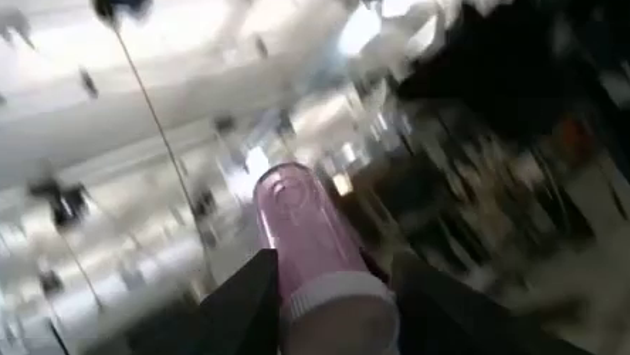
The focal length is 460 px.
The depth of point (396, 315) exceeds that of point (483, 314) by 2.1 cm.
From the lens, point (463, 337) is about 6.9 cm away.
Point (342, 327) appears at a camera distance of 9.3 cm.
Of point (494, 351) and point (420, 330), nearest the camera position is point (494, 351).
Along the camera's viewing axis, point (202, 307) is 7.4 cm out.
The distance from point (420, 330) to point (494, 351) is 2.4 cm.
